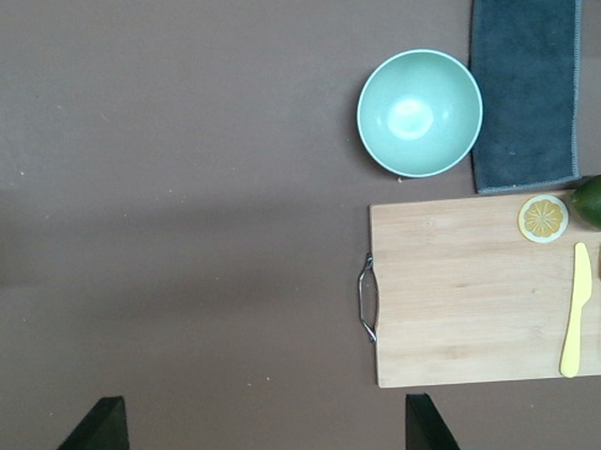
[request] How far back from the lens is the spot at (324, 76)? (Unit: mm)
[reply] about 550 mm
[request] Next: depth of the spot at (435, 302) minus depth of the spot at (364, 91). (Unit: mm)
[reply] about 83 mm
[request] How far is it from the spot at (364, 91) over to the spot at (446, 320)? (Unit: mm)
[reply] about 299 mm
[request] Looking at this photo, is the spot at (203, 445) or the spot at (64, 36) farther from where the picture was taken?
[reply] the spot at (203, 445)
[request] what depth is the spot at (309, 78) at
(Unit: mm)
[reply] about 550 mm
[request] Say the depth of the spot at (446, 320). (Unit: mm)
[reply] about 590 mm
